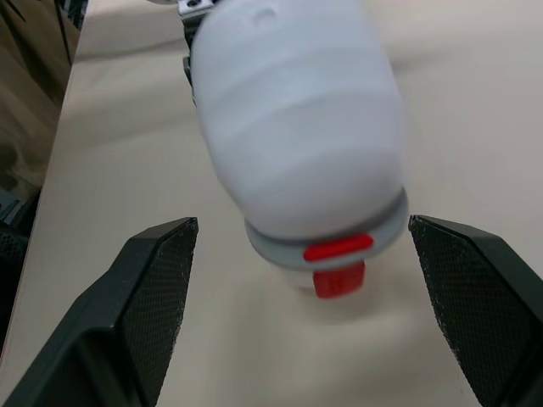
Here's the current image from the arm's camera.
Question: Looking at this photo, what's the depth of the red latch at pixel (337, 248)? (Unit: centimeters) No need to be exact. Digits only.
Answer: 9

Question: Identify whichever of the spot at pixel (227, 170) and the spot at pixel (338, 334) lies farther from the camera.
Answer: spot at pixel (338, 334)

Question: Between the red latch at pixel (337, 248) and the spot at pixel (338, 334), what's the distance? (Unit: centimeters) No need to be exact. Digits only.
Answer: 4

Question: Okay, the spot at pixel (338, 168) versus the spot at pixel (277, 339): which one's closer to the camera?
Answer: spot at pixel (338, 168)

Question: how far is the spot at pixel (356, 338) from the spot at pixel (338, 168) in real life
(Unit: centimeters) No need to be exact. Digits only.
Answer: 7

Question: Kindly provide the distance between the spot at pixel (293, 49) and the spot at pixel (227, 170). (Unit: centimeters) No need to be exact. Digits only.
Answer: 3

